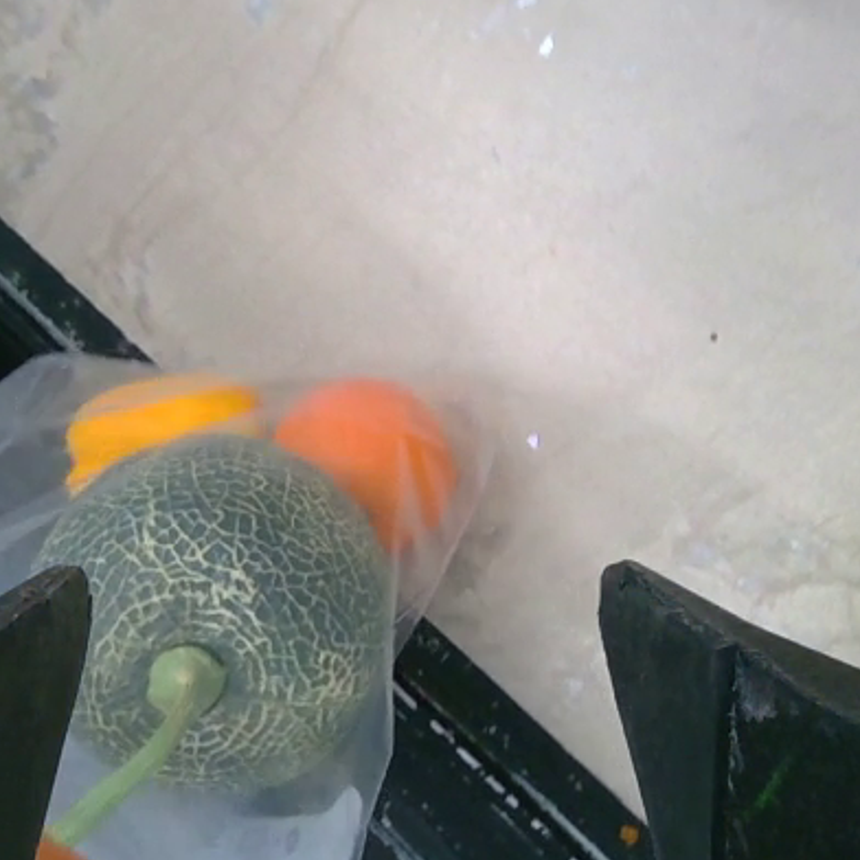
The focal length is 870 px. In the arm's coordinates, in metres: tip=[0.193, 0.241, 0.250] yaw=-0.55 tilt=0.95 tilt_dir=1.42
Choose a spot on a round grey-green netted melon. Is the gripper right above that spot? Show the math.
Round grey-green netted melon: at (218, 545)
Where the gripper would land: (624, 494)
Error right in the image ≈ -0.074 m
Error up in the image ≈ -0.006 m
Image right, in the arm's axes = (cos(yaw), sin(yaw)) = (cos(-0.55), sin(-0.55)) = (0.853, -0.523)
Image up, in the arm's axes = (-sin(yaw), cos(yaw)) = (0.523, 0.853)
Move = error right × image right + error up × image up = -0.074 × (0.853, -0.523) + (-0.006) × (0.523, 0.853) = (-0.066, 0.034) m
Target = tip + move = (0.193, 0.241) + (-0.066, 0.034) = (0.127, 0.275) m
Length of the move = √((-0.066)² + 0.034²) = 0.074 m
Lined up (within 0.02 m)? 0.074 ≥ 0.02, so no
